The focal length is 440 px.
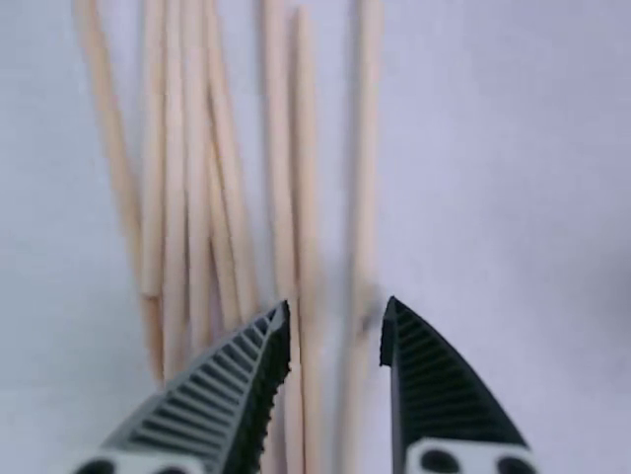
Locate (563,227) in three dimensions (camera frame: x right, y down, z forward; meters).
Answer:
(0.069, -0.003, 0.126)

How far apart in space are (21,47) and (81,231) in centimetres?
5.8

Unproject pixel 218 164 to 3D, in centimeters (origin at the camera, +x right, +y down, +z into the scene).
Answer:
(-3.0, -2.3, 13.7)

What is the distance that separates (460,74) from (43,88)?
0.123 meters

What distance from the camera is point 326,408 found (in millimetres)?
154

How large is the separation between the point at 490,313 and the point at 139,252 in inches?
4.47

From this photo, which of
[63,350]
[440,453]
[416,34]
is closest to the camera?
[440,453]

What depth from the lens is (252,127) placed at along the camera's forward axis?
5.21 inches

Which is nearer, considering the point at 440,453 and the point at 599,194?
the point at 440,453

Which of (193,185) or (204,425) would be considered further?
(193,185)

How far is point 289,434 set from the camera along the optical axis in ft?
0.505

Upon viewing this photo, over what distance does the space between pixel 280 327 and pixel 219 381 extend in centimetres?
2.4

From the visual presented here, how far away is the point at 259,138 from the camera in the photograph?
0.436 feet

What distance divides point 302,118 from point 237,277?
5.4cm

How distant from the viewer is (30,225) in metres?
0.150

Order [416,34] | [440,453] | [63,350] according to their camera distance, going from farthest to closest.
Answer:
1. [63,350]
2. [416,34]
3. [440,453]

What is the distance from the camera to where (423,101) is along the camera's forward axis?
4.81 inches

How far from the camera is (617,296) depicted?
0.129m

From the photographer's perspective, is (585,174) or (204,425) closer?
(204,425)

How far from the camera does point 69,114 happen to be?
0.138 meters

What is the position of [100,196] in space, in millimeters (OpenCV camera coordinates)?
(-70, -14, 144)

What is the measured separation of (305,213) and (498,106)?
0.200ft

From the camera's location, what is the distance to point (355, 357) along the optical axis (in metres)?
0.147
